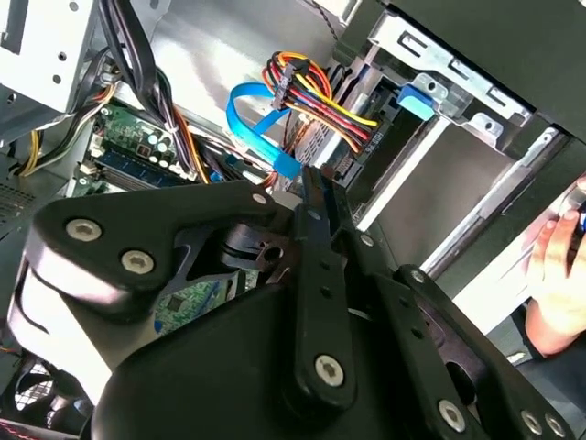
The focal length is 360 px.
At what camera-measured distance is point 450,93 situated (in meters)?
0.162

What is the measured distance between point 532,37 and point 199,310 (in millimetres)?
383

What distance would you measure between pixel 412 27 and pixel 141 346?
0.140 m

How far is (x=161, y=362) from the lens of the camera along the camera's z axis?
0.063m

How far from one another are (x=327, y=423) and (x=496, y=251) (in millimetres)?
160

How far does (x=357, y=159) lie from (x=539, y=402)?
0.118 metres

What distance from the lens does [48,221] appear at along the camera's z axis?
7.1cm

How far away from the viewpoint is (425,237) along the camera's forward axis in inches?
9.64

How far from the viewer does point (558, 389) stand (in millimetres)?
578

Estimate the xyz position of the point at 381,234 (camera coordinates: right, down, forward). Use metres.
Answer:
(0.074, 0.014, 0.299)

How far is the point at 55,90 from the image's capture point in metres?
0.151

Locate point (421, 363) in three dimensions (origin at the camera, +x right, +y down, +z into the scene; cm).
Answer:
(2.7, 3.1, 7.6)

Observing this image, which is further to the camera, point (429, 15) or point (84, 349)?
point (429, 15)

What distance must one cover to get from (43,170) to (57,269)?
1.064 ft

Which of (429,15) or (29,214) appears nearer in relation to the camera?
(429,15)

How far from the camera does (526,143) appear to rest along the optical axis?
0.163 m

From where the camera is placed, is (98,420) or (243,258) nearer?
(98,420)

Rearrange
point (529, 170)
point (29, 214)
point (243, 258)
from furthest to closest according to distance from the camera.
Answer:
point (29, 214), point (529, 170), point (243, 258)

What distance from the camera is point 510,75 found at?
14.4 centimetres

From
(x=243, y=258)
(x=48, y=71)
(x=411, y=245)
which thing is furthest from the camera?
(x=411, y=245)

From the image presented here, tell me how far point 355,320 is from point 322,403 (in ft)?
0.117

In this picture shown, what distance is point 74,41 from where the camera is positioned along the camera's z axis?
0.466ft

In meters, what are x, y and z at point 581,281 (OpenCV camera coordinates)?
(0.289, 0.065, 0.358)
